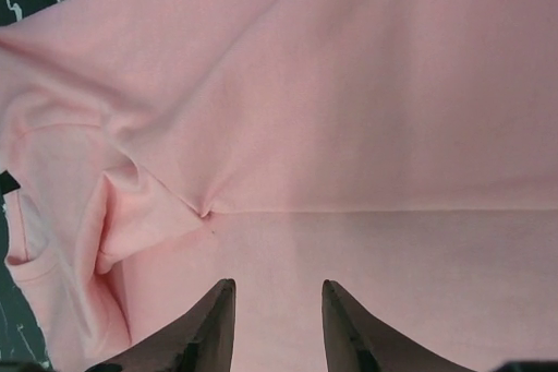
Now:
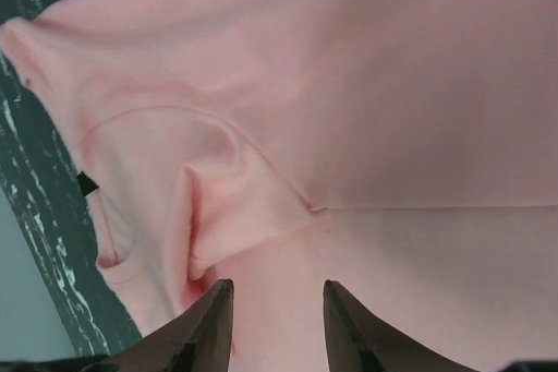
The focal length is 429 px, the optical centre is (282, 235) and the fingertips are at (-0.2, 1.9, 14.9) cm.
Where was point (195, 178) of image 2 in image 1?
[111, 185]
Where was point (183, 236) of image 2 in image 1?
[96, 235]
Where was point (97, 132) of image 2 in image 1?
[27, 138]
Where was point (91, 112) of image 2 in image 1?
[22, 120]
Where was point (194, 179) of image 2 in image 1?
[110, 186]
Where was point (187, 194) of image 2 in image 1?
[103, 198]
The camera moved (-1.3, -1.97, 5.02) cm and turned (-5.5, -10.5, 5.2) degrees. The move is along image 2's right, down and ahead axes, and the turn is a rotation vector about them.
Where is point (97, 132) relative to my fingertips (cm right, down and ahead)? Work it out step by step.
In image 1: (27, 138)
Lens distortion: small, but the point shifts too little to triangulate reliably
Depth: about 25.9 cm
Right of the camera: about -11.3 cm
Down from the camera: about -6.3 cm
Offset = (right, down, depth) - fingertips = (-11.3, -6.3, 25.9) - (-0.2, 1.9, 14.9) = (-11.1, -8.2, 11.0) cm
If I closed now, would that point be between the fingertips? no
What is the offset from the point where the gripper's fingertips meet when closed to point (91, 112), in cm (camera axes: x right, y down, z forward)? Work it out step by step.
In image 1: (22, 120)
Lens distortion: small, but the point shifts too little to triangulate reliably
Depth: about 25.3 cm
Right of the camera = (x - centre x) * depth / focal length = (91 - 282) * 25.3 / 429 = -11.3 cm
Down from the camera = (y - centre y) * depth / focal length = (112 - 235) * 25.3 / 429 = -7.3 cm
Offset = (right, down, depth) - fingertips = (-11.3, -7.3, 25.3) - (-0.2, 1.9, 14.9) = (-11.1, -9.2, 10.4) cm
If I closed now, would that point be between the fingertips? no
